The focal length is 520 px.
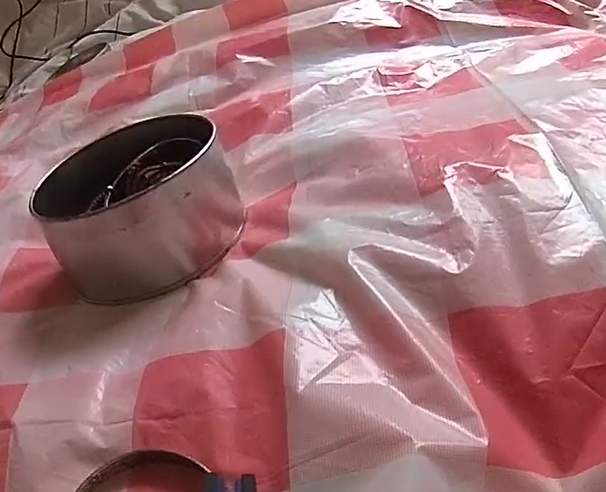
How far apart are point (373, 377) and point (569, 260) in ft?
0.26

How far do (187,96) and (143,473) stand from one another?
0.29 m

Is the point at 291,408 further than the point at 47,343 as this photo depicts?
No

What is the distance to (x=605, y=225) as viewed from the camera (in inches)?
6.38

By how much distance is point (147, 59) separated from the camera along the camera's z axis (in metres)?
0.46

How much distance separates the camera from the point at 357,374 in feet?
0.49

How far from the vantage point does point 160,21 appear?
649 mm

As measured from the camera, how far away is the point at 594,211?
0.17 m

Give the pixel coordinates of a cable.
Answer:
[26, 2]

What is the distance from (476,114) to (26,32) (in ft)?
2.44

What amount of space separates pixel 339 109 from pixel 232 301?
0.505 feet

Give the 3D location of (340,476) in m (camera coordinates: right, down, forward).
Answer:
(0.011, 0.057, 0.121)

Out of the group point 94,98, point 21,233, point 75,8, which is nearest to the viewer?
point 21,233

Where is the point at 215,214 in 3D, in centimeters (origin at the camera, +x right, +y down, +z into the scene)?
(-3.8, -1.5, 23.1)

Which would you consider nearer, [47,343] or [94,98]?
[47,343]

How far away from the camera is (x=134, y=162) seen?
271 millimetres

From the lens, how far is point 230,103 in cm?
34.4

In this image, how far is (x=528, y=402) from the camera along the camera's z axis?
0.443 feet
